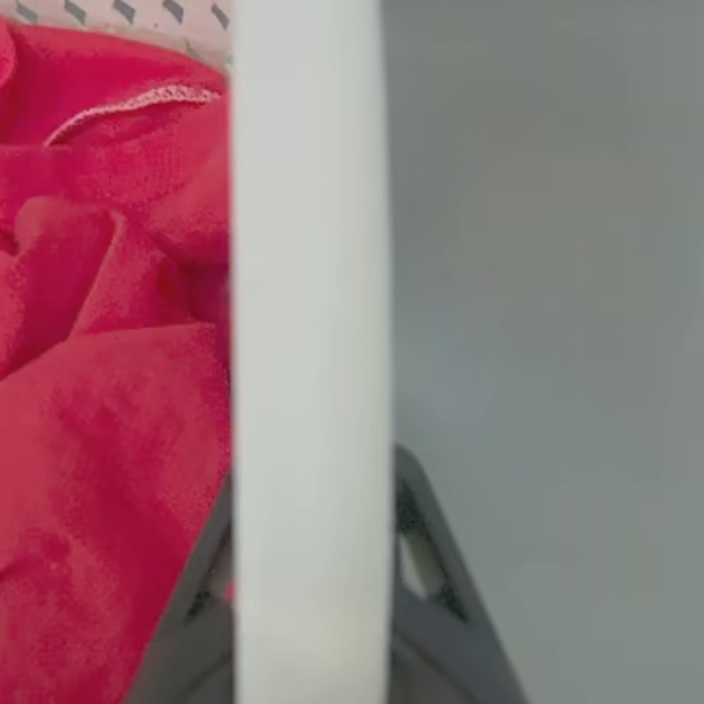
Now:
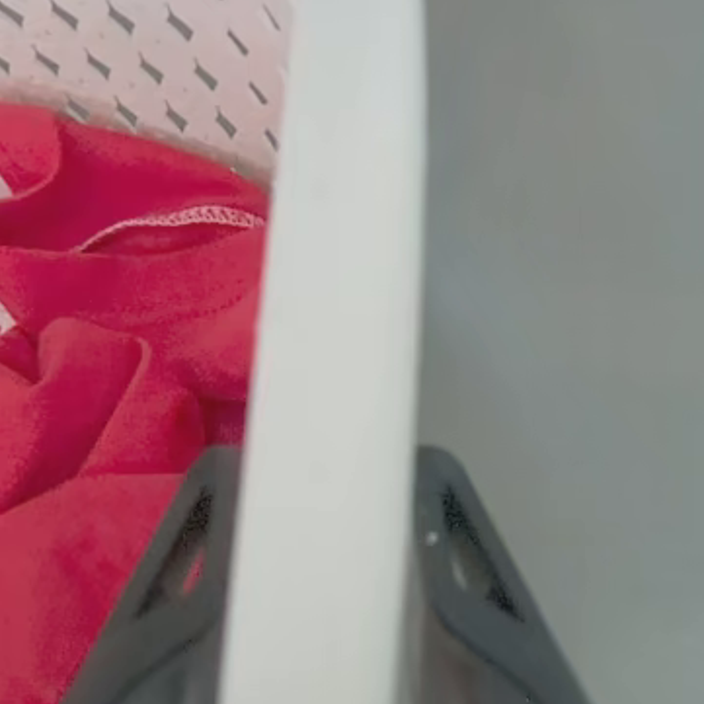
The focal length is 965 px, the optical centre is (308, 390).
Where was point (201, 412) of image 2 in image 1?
[181, 276]
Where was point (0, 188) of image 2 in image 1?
out of view
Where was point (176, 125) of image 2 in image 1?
[125, 16]
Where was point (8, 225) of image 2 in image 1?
out of view
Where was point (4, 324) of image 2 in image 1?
out of view
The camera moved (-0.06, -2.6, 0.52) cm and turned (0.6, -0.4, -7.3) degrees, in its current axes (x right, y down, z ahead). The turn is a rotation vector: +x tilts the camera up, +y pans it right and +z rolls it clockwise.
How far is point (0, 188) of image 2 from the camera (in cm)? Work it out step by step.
In image 1: out of view, so can't triangulate
Depth by eye: about 18.5 cm
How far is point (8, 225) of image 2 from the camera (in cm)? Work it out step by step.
In image 1: out of view, so can't triangulate
Depth by eye: about 18.2 cm
